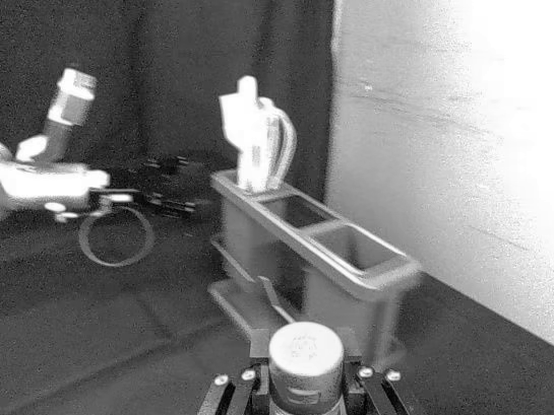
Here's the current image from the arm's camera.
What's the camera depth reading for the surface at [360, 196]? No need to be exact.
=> 1.05 m
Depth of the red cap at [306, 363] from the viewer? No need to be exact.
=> 0.11 m
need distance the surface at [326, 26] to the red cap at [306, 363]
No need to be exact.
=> 0.99 m
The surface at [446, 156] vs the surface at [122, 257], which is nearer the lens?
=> The surface at [122, 257]
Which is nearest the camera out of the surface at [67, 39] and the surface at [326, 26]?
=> The surface at [67, 39]
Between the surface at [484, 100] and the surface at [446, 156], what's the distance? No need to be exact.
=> 0.14 m
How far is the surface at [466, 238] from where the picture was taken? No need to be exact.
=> 0.84 m
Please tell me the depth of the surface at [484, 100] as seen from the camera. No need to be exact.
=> 0.74 m
